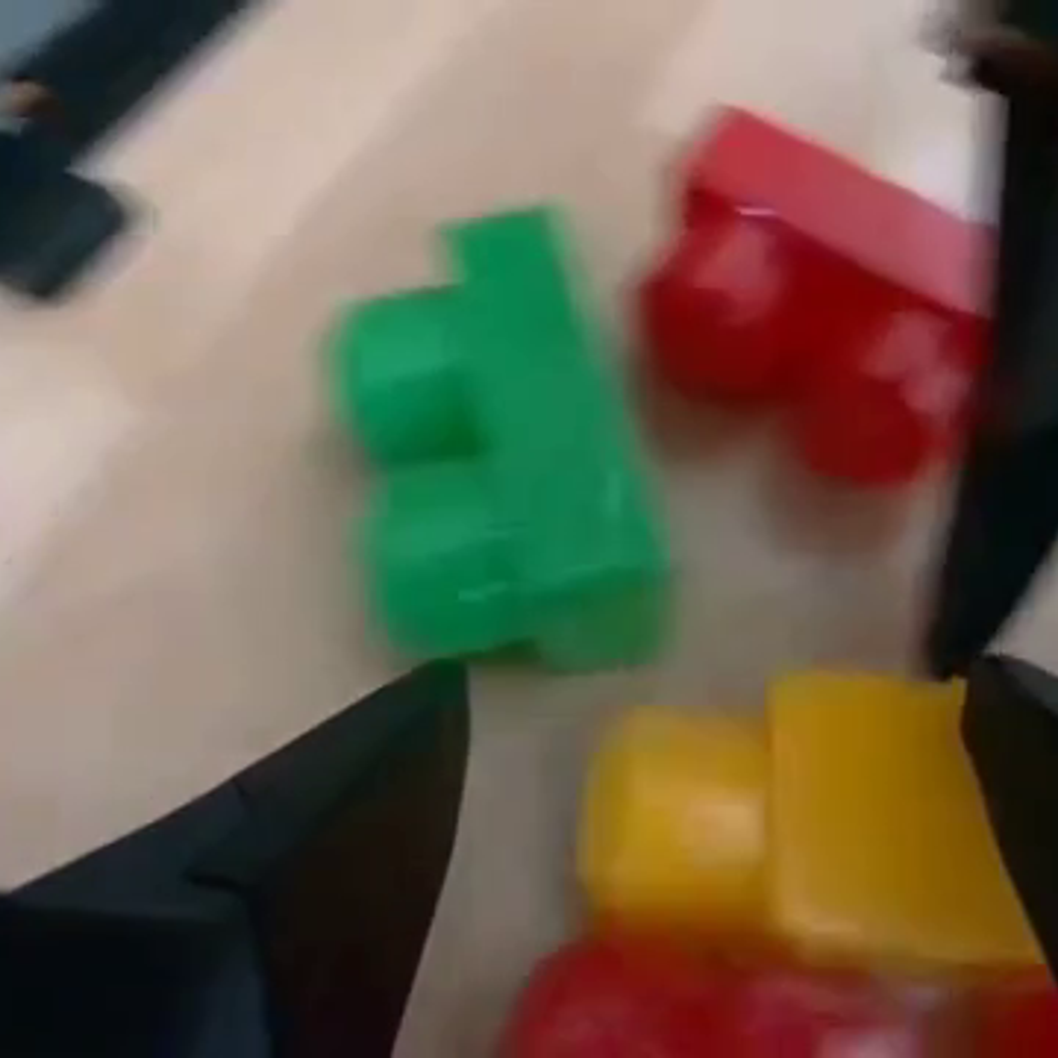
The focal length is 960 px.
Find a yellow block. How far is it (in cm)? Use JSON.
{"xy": [777, 809], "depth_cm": 10.4}
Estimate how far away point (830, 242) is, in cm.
14.7
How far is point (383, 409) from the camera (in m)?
0.13
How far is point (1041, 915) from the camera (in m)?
0.09
